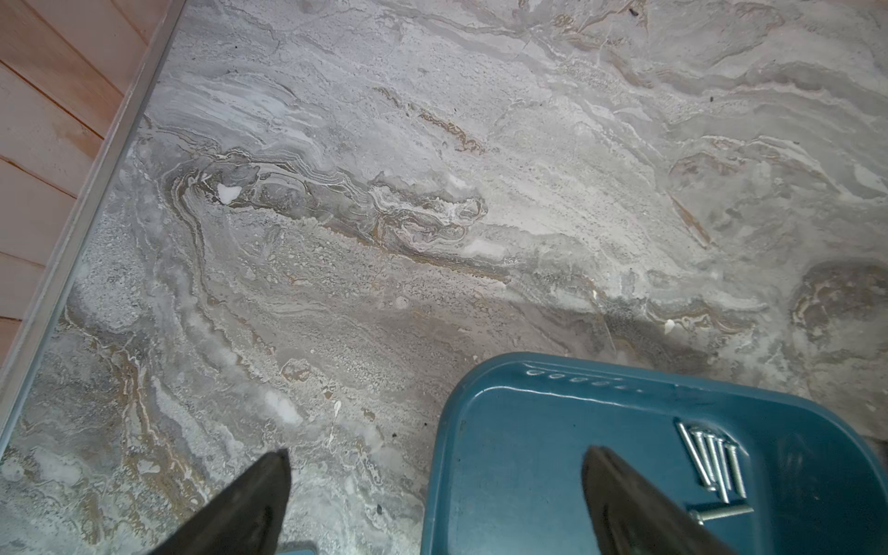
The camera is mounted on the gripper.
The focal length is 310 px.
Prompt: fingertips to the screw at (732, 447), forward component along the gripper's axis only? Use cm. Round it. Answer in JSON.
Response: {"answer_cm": 8}

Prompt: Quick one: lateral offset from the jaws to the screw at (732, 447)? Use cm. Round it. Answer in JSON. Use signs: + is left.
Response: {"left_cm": -21}

